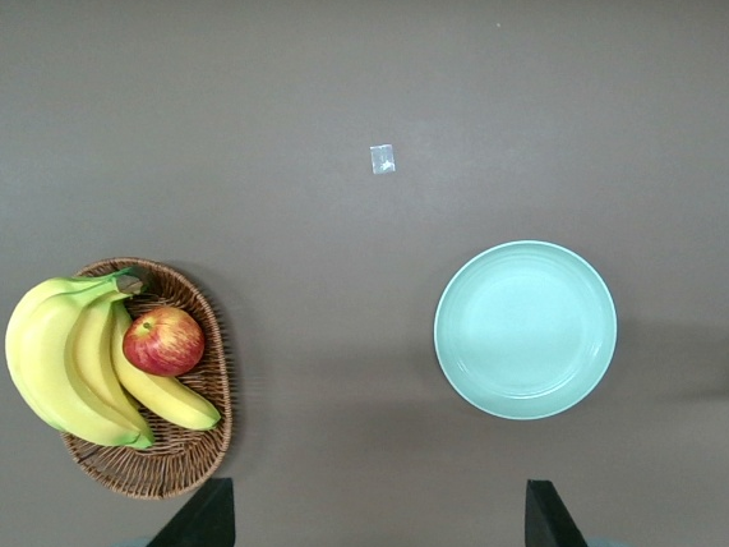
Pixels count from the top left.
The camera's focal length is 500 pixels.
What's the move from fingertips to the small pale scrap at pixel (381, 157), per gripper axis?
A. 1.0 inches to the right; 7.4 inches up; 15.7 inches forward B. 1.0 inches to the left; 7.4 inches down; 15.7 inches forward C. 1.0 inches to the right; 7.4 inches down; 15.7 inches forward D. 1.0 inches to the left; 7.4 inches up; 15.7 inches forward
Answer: D. 1.0 inches to the left; 7.4 inches up; 15.7 inches forward
